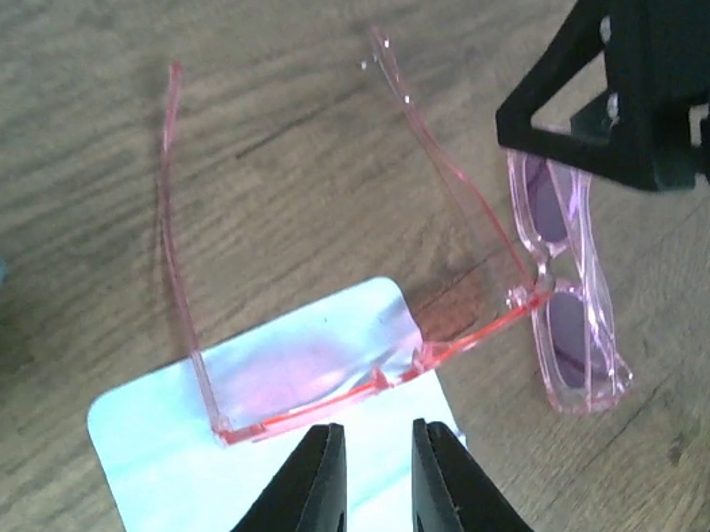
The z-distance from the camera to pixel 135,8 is 226 millimetres.
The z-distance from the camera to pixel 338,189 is 243 millimetres.
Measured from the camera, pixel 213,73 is 233 millimetres away.
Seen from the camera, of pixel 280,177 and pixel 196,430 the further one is pixel 280,177.
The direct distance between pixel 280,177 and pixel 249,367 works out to 83 millimetres.
